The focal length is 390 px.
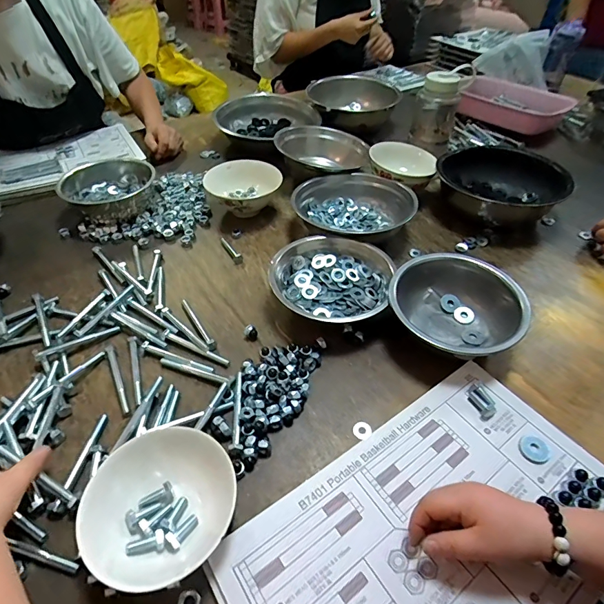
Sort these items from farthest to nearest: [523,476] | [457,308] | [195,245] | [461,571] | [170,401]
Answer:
[195,245] → [457,308] → [170,401] → [523,476] → [461,571]

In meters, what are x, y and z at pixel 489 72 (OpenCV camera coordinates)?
(0.580, -0.713, 1.200)

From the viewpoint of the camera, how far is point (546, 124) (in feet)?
3.417

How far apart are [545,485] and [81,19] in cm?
120.5

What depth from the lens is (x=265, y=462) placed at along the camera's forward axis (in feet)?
1.392

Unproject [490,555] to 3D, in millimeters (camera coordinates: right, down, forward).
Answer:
(153, 206, 314)

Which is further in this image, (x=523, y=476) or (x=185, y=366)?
(x=185, y=366)

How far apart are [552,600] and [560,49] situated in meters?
1.428

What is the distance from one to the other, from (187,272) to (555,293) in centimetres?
60.0

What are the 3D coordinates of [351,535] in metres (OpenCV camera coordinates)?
(0.047, 0.222, 0.368)

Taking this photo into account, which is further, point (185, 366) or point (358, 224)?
point (358, 224)

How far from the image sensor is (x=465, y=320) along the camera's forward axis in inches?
22.67

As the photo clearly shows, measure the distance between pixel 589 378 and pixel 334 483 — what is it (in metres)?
0.367

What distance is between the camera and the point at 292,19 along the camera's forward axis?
1.322m

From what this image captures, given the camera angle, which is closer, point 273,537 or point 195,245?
point 273,537

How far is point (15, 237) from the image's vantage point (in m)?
0.723

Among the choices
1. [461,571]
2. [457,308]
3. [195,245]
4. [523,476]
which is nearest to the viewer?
[461,571]

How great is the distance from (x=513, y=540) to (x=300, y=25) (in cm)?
159.4

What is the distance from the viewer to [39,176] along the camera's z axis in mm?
829

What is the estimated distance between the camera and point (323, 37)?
1282 mm

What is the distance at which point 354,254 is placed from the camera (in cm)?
62.8

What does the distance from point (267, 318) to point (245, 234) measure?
224 mm

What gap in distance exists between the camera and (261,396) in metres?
0.462
